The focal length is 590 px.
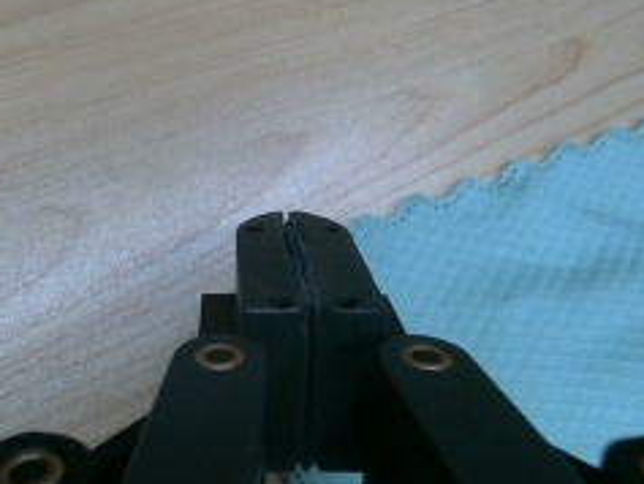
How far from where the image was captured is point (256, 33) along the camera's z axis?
13.9cm

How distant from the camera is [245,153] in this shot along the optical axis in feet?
0.415

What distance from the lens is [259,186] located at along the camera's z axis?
0.124 meters

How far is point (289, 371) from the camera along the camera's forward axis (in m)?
0.079

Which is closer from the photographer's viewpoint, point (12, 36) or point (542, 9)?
point (12, 36)

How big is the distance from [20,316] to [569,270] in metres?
0.113

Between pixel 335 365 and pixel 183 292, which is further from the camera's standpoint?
pixel 183 292

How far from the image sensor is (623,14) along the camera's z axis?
6.82 inches

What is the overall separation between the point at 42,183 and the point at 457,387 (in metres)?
0.087

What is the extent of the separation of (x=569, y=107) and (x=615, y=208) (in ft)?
0.091

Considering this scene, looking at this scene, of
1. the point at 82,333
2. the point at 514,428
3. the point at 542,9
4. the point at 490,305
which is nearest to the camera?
the point at 514,428

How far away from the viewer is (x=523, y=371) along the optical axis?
0.118 meters

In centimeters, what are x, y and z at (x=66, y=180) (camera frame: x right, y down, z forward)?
(-5.2, -1.2, 11.3)

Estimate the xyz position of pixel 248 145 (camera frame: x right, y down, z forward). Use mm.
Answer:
(-16, -21, 127)

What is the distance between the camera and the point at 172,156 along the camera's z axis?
4.79 inches

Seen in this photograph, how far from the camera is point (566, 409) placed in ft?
0.371

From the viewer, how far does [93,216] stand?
11.2cm

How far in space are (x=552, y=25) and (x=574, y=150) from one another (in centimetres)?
3.9

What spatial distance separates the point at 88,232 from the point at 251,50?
0.058 m

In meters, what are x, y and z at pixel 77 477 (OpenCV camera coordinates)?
(-0.024, 0.023, 0.056)

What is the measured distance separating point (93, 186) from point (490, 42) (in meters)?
0.106

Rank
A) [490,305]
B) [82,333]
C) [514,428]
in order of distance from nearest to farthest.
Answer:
[514,428]
[82,333]
[490,305]

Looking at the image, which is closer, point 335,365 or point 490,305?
point 335,365
